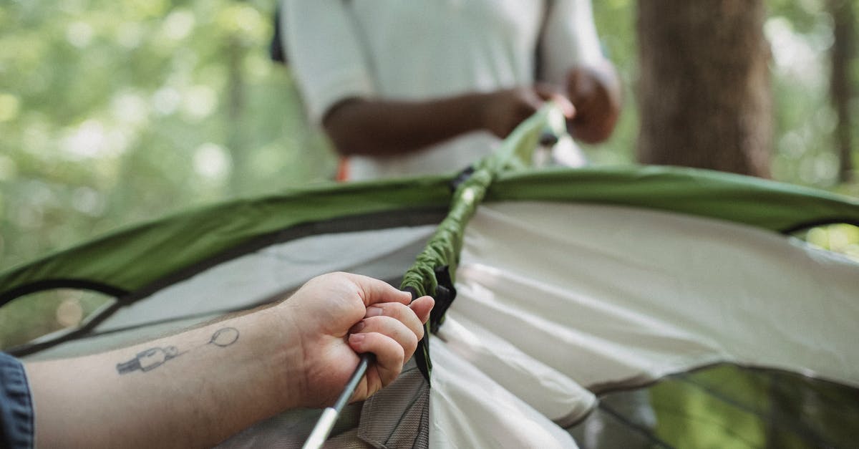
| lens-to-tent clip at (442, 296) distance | 55.0 cm |
